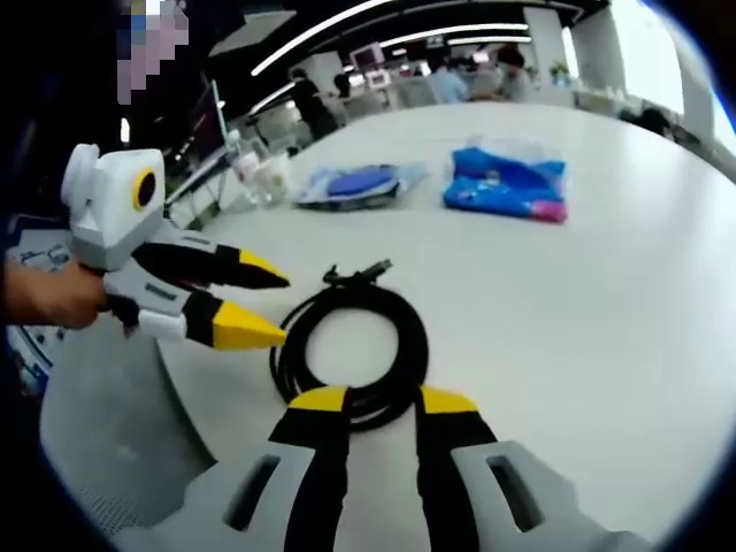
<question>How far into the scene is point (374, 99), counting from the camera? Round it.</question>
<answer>229 cm</answer>
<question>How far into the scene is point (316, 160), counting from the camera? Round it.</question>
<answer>59 cm</answer>
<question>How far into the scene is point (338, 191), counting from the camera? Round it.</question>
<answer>32 cm</answer>
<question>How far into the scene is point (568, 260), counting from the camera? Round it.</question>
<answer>15 cm</answer>
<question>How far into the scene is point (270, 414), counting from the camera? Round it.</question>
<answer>14 cm</answer>
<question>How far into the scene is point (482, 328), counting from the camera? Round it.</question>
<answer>14 cm</answer>
